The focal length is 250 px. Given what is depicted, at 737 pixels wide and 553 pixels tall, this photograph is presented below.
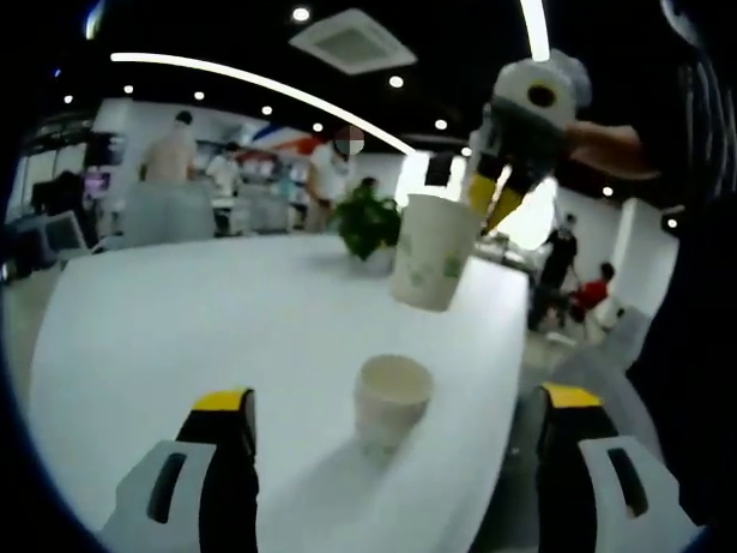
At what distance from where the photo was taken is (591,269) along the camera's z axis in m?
3.546

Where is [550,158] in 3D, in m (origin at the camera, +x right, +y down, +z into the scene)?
(0.167, -0.112, 0.175)

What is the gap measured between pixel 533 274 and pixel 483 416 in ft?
10.962

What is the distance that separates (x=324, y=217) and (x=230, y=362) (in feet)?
4.627

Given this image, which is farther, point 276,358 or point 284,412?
point 276,358

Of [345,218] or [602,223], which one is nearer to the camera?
[345,218]

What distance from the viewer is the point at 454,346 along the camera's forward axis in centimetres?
51.3

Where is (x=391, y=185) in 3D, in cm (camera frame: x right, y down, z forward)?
(51.8, -216.8, 579.5)

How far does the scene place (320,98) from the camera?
338.4cm

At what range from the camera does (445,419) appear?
305 mm

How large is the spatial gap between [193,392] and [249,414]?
0.860ft

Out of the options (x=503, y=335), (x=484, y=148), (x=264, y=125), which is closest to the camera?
(x=484, y=148)

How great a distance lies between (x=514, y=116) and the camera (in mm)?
174

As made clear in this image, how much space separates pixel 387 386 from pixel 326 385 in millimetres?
162

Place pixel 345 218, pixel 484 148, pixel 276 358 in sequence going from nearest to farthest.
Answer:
pixel 484 148
pixel 276 358
pixel 345 218

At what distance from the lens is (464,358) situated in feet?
1.542

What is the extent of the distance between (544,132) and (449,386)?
38.2 centimetres

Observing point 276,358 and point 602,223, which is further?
point 602,223

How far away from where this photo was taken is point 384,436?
0.682 feet

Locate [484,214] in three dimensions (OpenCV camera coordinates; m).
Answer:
(0.091, -0.050, 0.183)

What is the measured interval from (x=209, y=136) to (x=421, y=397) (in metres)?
5.431

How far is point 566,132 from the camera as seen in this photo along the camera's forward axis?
0.150m

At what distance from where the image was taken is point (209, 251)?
81.3 centimetres
